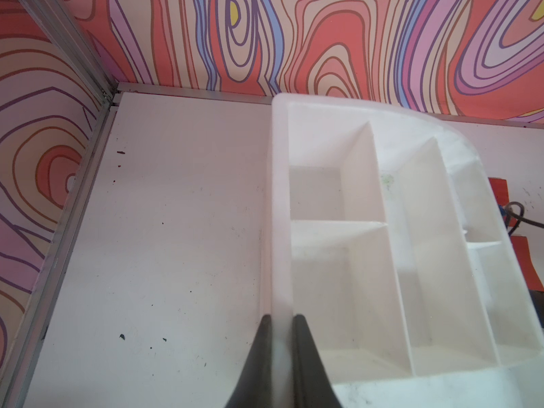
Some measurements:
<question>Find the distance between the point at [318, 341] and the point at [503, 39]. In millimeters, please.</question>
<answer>556 mm</answer>
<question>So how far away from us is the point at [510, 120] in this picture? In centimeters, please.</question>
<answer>It's roughly 51.9 cm from the lens.</answer>
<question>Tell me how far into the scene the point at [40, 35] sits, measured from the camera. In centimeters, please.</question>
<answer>Roughly 34.6 cm from the viewpoint.</answer>
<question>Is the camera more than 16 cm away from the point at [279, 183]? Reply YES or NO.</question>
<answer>NO</answer>
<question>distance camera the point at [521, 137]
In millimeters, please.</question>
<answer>Estimated at 487 mm.</answer>
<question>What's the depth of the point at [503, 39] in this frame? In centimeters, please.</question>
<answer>Roughly 37.3 cm.</answer>
